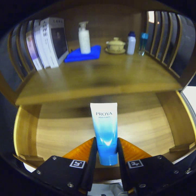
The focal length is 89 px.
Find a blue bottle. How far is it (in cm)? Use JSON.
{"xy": [144, 43], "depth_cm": 29.7}
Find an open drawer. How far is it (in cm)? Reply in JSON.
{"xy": [60, 130], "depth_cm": 25.4}
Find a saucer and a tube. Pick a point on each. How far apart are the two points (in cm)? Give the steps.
Saucer: pixel (115, 52), depth ≈ 31.4 cm
Tube: pixel (104, 130), depth ≈ 12.1 cm
Difference across the image ≈ 28.1 cm
Depth difference = 31.4 − 12.1 = 19.3 cm
Total distance = √(difference across the image² + depth difference²) = √(28.1² + 19.3²) = 34.1 cm
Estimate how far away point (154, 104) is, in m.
0.315
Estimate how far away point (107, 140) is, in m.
0.121
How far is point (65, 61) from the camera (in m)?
0.281
